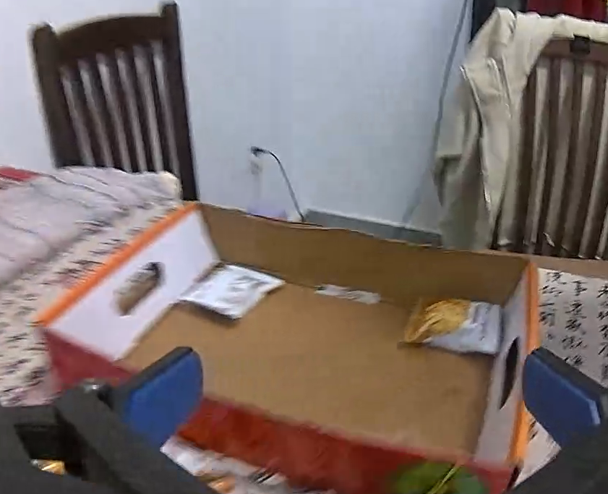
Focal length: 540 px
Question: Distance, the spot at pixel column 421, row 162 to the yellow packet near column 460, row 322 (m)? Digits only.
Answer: 1.486

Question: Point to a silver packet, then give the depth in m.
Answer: column 233, row 291, 0.477 m

